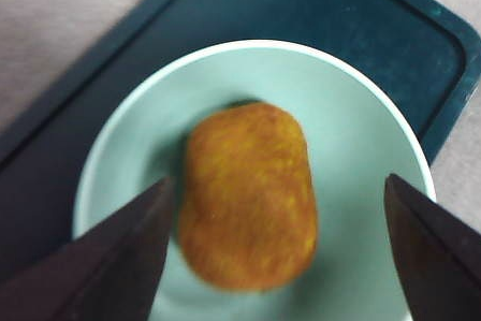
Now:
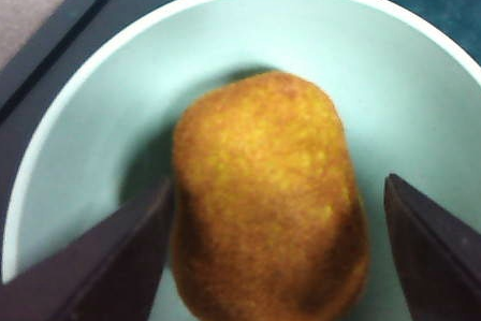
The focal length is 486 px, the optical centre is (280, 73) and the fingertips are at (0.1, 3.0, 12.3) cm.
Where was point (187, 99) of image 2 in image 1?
[198, 117]
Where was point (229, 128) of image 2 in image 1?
[228, 139]
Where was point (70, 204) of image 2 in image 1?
[116, 184]
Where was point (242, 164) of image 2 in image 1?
[236, 165]
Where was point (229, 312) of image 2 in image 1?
[219, 265]
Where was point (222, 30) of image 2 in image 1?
[228, 72]
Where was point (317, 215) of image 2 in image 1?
[284, 202]
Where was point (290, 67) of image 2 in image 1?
[273, 100]
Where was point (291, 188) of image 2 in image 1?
[268, 183]
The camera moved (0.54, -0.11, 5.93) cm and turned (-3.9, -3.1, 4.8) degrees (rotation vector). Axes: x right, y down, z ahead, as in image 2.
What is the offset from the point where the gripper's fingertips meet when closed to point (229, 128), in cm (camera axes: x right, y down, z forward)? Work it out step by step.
Same point in image 1: (228, 139)
Lens distortion: small
Without the rotation = (228, 139) rotated by (3.9, 3.1, -4.8) degrees = (259, 108)
Disparity in x = 259 − 229 = 30 px
Pixels from centre = 259 − 280 = -21 px
Depth = (focal length × move right − pixels from centre × move ahead) ÷ disparity = (486 × 0.54 − (-21) × 5.93) ÷ 30 = (262.44 − (-124.53)) ÷ 30 = 386.97 ÷ 30 = 12.9 cm
Right of the camera = (x − centre x) × depth ÷ focal length = (229 − 280) × 12.9 ÷ 486 = -1.4 cm
Down from the camera = (y − centre y) × depth ÷ focal length = (128 − 73) × 12.9 ÷ 486 = 1.5 cm
Offset = (right, down, depth) − fingertips = (-1.4, 1.5, 12.9) − (0.1, 3.0, 12.3) = (-1.5, -1.5, 0.6) cm
Is that point where the fingertips would close? maybe
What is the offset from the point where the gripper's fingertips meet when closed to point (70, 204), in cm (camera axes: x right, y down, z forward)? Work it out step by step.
Same point in image 1: (116, 184)
Lens distortion: small
Without the rotation = (116, 184) rotated by (3.9, 3.1, -4.8) degrees = (155, 160)
Disparity in x = 155 − 70 = 85 px
Pixels from centre = 155 − 280 = -125 px
Depth = (focal length × move right − pixels from centre × move ahead) ÷ disparity = (486 × 0.54 − (-125) × 5.93) ÷ 85 = (262.44 − (-741.25)) ÷ 85 = 1003.69 ÷ 85 = 11.8 cm
Right of the camera = (x − centre x) × depth ÷ focal length = (70 − 280) × 11.8 ÷ 486 = -5.1 cm
Down from the camera = (y − centre y) × depth ÷ focal length = (204 − 73) × 11.8 ÷ 486 = 3.2 cm
Offset = (right, down, depth) − fingertips = (-5.1, 3.2, 11.8) − (0.1, 3.0, 12.3) = (-5.2, 0.2, -0.5) cm
Is that point where the fingertips would close? no
